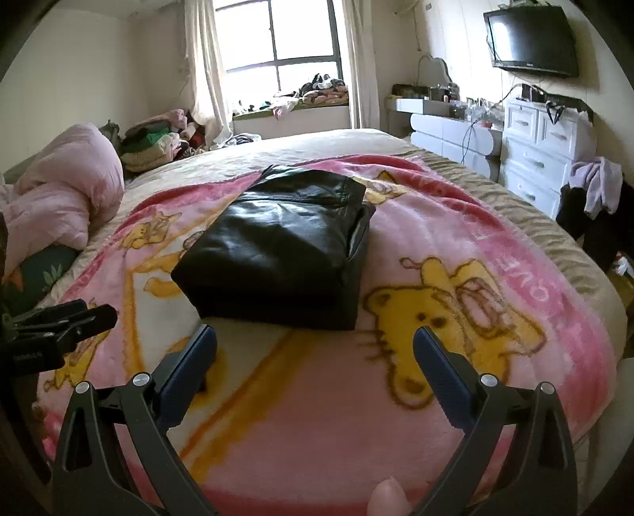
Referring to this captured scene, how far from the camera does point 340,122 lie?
2.531 m

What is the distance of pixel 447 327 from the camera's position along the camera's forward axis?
20.9 centimetres

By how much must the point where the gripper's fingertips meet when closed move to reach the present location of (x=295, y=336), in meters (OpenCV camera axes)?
(-0.022, 0.041, 0.114)

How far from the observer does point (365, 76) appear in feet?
6.819

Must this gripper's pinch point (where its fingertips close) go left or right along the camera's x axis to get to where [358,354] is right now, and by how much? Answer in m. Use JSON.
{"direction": "right", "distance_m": 0.039}

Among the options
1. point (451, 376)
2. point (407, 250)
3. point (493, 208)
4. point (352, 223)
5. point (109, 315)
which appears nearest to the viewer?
point (451, 376)

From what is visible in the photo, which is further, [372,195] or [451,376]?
[372,195]

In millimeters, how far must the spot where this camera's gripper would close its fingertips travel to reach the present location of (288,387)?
102

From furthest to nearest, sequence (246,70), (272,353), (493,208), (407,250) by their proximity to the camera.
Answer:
1. (246,70)
2. (493,208)
3. (407,250)
4. (272,353)

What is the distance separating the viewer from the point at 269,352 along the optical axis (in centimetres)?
22.8

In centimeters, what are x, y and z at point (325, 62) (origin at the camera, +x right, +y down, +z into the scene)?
(13.5, -271.3, 249.4)

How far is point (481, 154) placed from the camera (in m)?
1.166

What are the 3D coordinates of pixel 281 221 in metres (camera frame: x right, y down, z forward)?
(-0.036, -0.043, 0.259)

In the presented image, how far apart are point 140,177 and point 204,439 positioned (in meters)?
2.001

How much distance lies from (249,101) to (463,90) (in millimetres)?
2462

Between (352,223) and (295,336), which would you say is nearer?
(295,336)

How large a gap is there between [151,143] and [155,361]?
2.080 metres

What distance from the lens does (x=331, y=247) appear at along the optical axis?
21.8 cm

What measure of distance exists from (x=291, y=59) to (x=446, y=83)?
6.702ft

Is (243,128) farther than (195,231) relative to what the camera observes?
Yes

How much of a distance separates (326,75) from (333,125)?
73.7cm

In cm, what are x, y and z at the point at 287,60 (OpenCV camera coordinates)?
(-37.0, -271.3, 243.7)

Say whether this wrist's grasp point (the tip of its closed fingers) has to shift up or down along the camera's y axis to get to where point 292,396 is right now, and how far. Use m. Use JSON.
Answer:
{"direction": "down", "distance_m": 0.080}

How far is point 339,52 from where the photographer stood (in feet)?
7.909

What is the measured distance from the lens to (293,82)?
2.605 metres

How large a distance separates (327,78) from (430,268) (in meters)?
3.020

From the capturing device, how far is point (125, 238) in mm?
536
